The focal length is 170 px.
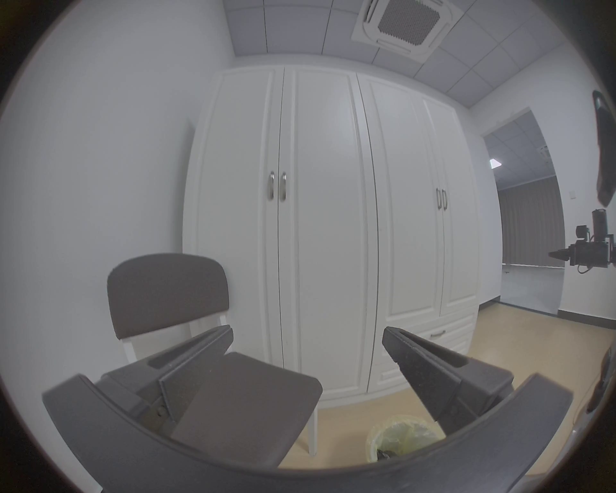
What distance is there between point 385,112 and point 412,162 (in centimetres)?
29.9

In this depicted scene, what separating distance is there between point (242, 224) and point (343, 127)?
0.61 meters

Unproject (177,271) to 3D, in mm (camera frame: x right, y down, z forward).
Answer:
(-377, 71, 405)

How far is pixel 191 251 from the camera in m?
0.57

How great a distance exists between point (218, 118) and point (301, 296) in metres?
0.86

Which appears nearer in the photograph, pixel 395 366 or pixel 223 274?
pixel 223 274

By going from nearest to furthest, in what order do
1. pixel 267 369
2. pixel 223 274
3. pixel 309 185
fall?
1. pixel 267 369
2. pixel 223 274
3. pixel 309 185

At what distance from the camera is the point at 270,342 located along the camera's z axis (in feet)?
2.00

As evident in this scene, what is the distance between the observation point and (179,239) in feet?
2.57

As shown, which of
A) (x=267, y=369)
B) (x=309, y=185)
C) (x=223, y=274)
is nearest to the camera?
(x=267, y=369)

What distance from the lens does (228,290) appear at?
23.19 inches

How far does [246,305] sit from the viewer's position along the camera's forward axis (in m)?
0.60

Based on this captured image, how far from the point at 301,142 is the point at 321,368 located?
96.8 centimetres

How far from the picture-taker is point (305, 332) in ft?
2.04

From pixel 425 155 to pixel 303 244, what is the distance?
30.72 inches

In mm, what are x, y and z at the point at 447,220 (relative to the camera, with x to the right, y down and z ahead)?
(721, -137, 692)

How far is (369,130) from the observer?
64.6 centimetres

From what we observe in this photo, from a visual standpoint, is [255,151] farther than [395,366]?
No

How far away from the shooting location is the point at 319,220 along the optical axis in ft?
2.05

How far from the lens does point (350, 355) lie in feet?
2.10

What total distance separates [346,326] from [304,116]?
36.21 inches

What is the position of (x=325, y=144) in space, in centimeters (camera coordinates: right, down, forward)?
(7.6, -42.9, 62.7)

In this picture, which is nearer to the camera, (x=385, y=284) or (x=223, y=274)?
(x=223, y=274)
